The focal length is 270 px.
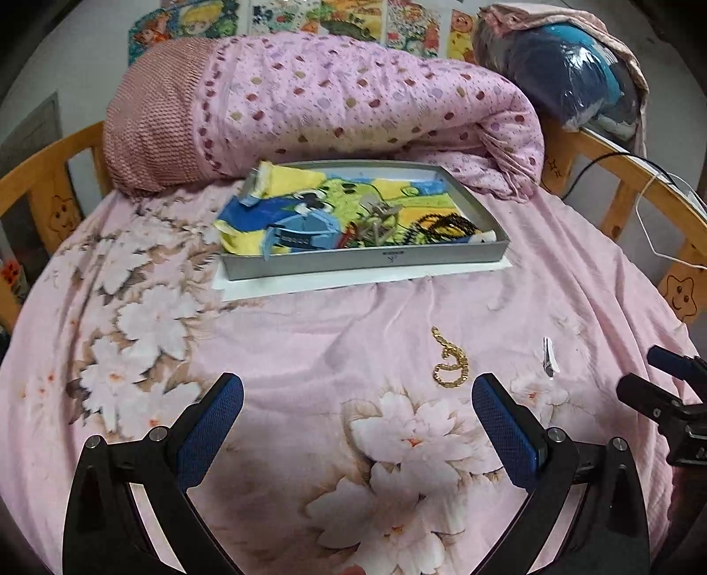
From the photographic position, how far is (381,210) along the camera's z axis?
1.000 ft

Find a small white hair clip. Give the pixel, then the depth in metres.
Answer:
[549,357], 0.221 metres

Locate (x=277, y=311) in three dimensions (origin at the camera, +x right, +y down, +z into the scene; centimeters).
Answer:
(-7.3, 1.3, 25.1)

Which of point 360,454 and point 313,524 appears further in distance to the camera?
point 360,454

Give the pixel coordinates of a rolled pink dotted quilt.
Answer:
(336, 102)

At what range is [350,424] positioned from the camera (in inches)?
7.15

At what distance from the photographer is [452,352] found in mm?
231

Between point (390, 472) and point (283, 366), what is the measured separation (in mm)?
116

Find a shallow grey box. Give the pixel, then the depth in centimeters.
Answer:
(367,261), 29.1 centimeters

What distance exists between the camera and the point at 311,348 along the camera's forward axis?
0.737ft

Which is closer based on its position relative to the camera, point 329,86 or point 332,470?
point 332,470

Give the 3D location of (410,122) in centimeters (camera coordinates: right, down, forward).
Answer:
(9.4, -29.5, 38.0)

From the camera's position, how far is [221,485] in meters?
0.134

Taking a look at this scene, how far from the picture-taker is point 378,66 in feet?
1.178

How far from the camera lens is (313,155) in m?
0.435

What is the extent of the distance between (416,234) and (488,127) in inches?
12.60

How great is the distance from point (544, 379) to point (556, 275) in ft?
0.587

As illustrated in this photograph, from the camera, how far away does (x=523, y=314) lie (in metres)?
0.262

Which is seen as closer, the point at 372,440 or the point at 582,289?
the point at 372,440

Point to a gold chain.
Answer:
[451, 358]

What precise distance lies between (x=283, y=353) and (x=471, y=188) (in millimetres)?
494
